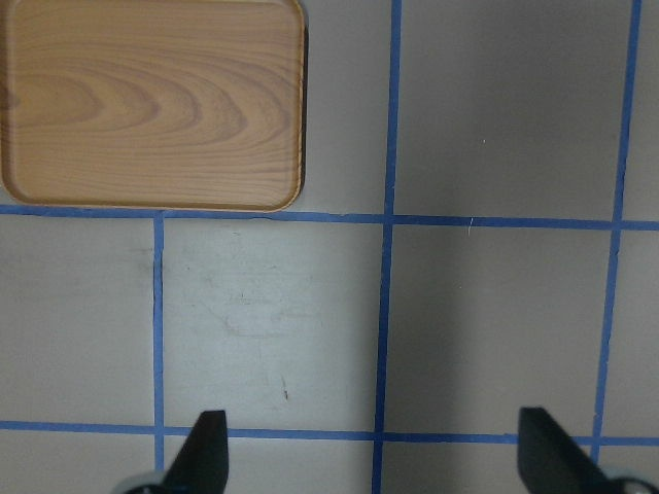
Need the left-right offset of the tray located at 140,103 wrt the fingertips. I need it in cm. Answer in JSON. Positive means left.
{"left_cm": 21.0}
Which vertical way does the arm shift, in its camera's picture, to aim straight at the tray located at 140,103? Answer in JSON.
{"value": "up"}
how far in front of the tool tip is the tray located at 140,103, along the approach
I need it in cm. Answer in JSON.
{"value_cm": 34.6}
